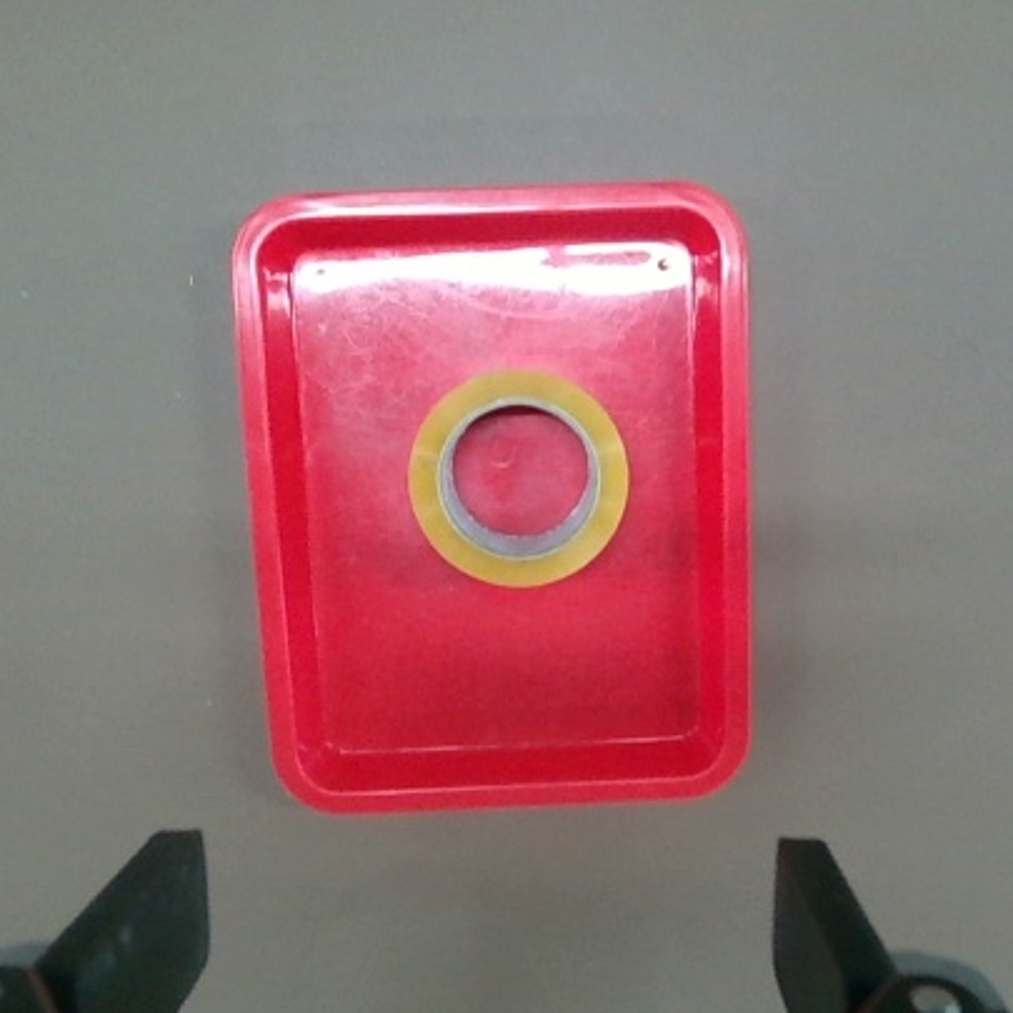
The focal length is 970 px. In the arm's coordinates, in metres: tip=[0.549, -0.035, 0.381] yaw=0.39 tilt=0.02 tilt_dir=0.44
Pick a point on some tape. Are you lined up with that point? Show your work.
Tape: at (521, 561)
Going straight down, the gripper lands at: (523, 546)
Gap right in the picture ≈ -0.001 m
Gap up in the picture ≈ -0.006 m
Picture right, in the arm's axes = (cos(yaw), sin(yaw)) = (cos(0.39), sin(0.39)) = (0.925, 0.380)
Picture up, in the arm's axes = (-sin(yaw), cos(yaw)) = (-0.380, 0.925)
Move = gap right × picture right + gap up × picture up = -0.001 × (0.925, 0.380) + (-0.006) × (-0.380, 0.925) = (0.001, -0.006) m
Goal = tip + move = (0.549, -0.035) + (0.001, -0.006) = (0.550, -0.041) m
Length of the move = √(0.001² + (-0.006)²) = 0.006 m
Lined up (within 0.02 m)? 0.006 < 0.02, so yes
